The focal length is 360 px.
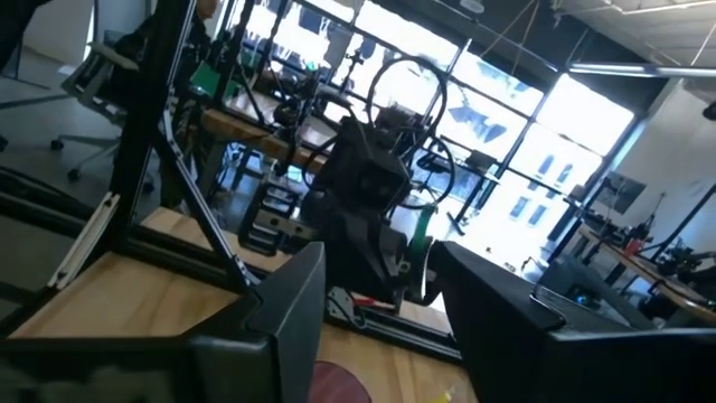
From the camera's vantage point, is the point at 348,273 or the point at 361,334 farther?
the point at 361,334

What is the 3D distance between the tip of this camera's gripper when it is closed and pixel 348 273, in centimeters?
15.5

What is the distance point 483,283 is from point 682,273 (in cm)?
390.1

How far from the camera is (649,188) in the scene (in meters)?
3.859

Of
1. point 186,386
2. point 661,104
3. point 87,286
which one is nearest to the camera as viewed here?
point 186,386

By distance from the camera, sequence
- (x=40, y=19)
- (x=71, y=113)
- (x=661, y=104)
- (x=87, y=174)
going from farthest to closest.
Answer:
(x=661, y=104) > (x=40, y=19) > (x=71, y=113) > (x=87, y=174)

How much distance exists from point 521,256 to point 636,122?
2.261 meters

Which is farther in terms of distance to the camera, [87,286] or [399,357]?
[399,357]

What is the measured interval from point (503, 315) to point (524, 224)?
5396 mm

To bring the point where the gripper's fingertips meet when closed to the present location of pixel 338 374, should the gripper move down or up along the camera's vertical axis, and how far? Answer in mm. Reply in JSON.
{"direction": "down", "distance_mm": 168}

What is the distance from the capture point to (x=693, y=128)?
3.882 meters

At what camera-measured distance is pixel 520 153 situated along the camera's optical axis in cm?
472.6

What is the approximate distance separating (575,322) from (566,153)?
538.4 cm

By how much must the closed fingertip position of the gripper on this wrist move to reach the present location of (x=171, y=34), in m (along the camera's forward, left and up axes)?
(0.373, 0.257, 0.239)

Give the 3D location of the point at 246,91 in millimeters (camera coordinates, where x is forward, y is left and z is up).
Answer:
(1818, 548, 541)

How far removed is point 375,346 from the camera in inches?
26.97

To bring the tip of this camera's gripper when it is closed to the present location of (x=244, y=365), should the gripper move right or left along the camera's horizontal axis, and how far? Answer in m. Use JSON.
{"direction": "left", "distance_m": 0.024}

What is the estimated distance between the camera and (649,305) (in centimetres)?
284.7

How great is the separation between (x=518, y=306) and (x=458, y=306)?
0.084 feet

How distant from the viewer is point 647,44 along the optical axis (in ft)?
13.354

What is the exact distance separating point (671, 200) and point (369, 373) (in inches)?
171.69

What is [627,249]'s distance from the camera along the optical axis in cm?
325.4

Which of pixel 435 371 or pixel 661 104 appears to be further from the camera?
pixel 661 104

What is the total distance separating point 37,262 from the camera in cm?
52.2

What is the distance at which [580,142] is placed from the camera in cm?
463.5

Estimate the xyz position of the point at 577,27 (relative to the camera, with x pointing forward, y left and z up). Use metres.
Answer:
(4.244, -2.617, 2.026)

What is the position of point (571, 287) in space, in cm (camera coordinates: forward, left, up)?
(307.3, -183.2, -74.8)
